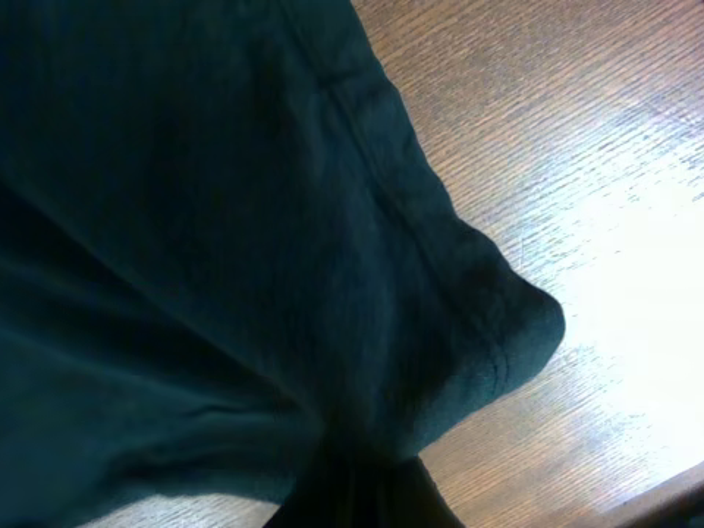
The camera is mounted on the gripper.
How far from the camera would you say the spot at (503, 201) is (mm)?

It's about 209 mm away.

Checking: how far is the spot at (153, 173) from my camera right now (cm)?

The spot at (153, 173) sits about 19.4 cm away.

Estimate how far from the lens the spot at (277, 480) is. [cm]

The depth is 24.6 cm.

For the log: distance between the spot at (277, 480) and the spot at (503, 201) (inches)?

Estimated: 7.0 in.

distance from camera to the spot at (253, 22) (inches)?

Roughly 7.1 in.

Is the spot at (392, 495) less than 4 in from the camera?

yes

